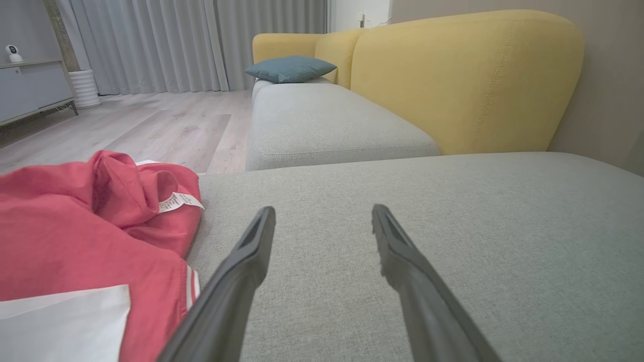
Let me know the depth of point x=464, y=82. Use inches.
Roughly 26.2 in from the viewpoint.
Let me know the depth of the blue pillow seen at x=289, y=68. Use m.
It's 1.596 m away.
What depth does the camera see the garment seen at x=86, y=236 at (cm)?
Depth: 20.1 cm.
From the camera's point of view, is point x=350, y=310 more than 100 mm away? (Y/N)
Y.
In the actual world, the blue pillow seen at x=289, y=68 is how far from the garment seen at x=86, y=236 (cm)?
Just about 163.5 cm.
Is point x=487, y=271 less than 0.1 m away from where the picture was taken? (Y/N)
N.
